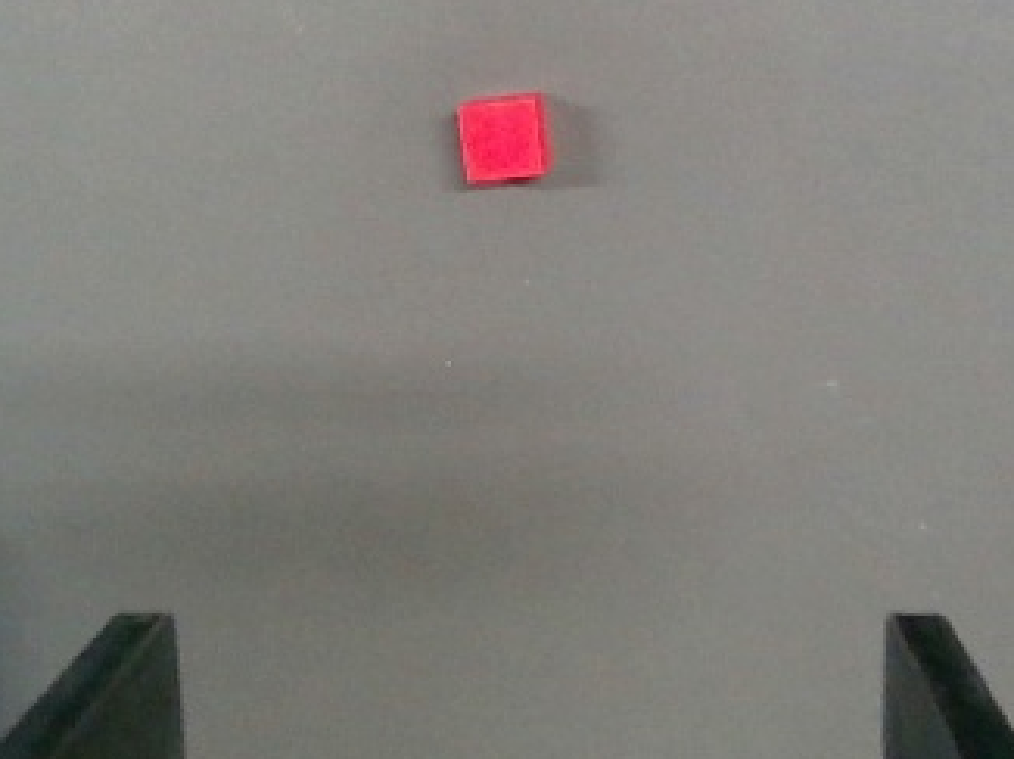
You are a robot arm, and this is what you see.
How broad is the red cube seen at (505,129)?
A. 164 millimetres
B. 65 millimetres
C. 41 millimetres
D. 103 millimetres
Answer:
C. 41 millimetres
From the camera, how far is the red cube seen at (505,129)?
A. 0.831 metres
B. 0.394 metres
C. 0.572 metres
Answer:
C. 0.572 metres
